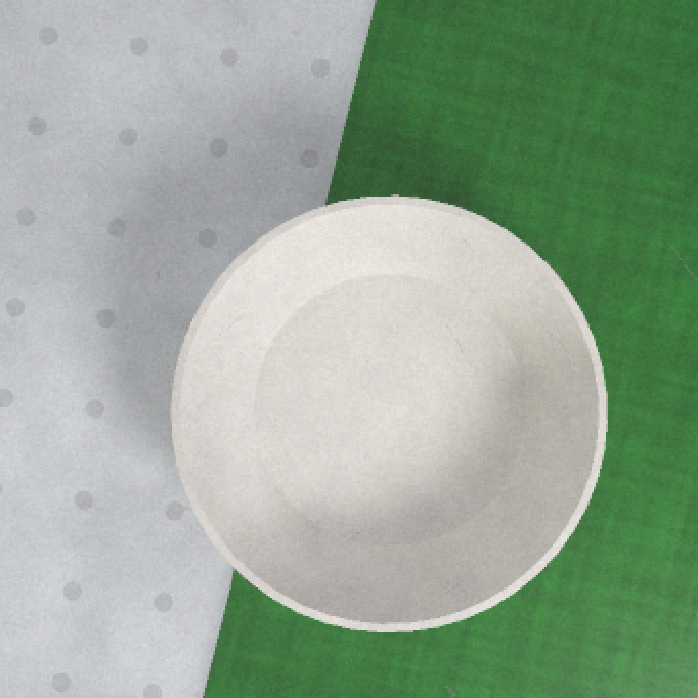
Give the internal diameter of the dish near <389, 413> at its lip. 14.4 cm
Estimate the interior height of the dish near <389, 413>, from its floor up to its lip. 3.5 cm
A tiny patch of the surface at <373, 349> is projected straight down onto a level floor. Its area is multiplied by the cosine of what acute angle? 0 degrees
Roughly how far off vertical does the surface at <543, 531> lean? 28 degrees
